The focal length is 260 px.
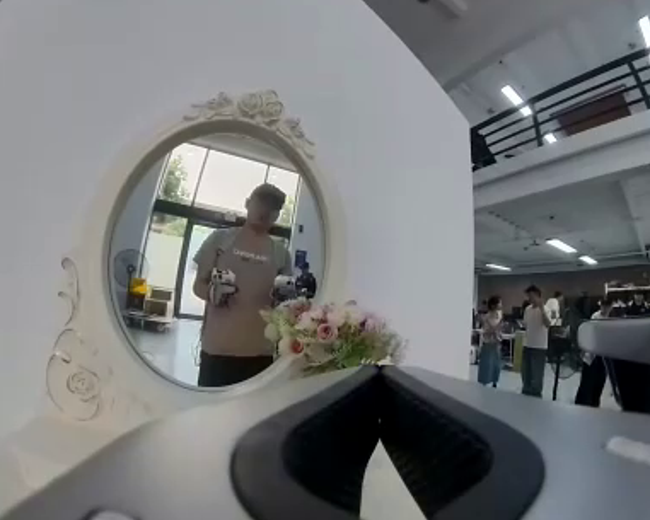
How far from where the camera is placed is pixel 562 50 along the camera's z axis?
228.0 centimetres

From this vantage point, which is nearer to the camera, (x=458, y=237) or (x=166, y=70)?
(x=166, y=70)

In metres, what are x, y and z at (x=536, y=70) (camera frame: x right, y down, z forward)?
(3.572, -3.374, 2.883)

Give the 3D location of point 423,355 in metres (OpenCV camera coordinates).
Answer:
(0.296, 0.300, 0.730)

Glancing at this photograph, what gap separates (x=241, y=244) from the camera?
56.3 cm

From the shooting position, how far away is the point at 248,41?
543mm

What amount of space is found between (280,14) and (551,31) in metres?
4.576

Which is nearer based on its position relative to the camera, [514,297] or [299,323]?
[299,323]

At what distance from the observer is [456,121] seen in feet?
3.073

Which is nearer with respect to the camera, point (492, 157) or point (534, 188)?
point (534, 188)

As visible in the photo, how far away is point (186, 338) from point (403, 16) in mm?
4856

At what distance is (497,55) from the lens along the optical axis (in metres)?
2.809

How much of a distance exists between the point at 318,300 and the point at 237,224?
245mm

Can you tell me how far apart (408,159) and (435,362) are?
0.670 metres

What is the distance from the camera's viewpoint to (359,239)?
0.641 meters

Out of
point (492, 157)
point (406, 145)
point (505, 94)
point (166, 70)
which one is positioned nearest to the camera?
point (166, 70)

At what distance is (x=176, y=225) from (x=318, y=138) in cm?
37.7

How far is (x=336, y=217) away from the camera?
60.8 cm

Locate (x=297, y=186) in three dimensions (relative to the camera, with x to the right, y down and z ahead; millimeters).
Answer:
(-67, -173, 602)

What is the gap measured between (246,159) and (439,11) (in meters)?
4.526

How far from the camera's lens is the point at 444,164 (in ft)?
2.795

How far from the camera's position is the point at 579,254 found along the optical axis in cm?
350.3

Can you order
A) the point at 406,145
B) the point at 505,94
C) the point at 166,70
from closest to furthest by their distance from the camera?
the point at 166,70 → the point at 406,145 → the point at 505,94
